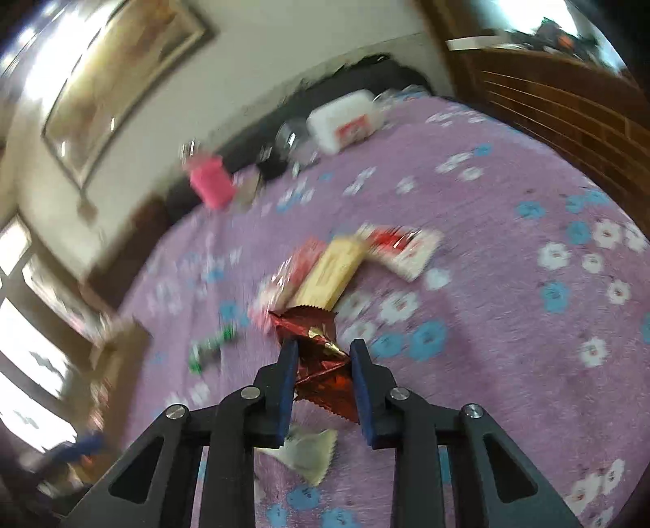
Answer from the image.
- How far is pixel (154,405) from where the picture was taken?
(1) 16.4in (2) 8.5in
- (2) 8.5in
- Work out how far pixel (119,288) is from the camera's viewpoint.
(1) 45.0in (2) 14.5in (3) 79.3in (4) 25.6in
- (1) 45.0in
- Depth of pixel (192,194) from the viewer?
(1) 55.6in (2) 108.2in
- (1) 55.6in
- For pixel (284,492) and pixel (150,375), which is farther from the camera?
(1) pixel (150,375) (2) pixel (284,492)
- (1) pixel (150,375)
